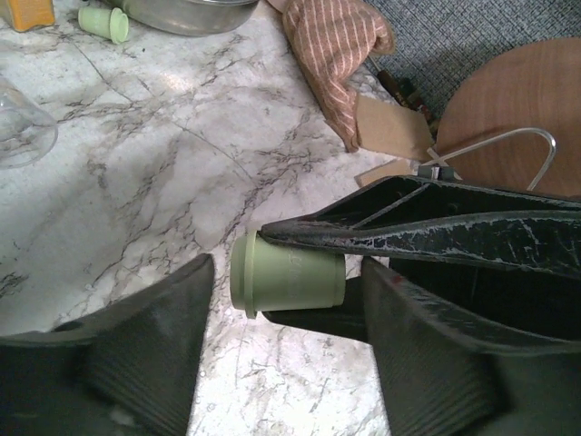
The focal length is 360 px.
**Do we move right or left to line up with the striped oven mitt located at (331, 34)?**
right

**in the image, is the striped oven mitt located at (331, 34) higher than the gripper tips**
yes

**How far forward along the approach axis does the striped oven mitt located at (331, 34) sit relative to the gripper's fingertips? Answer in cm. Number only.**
42.1

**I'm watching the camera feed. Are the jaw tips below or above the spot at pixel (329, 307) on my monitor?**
above

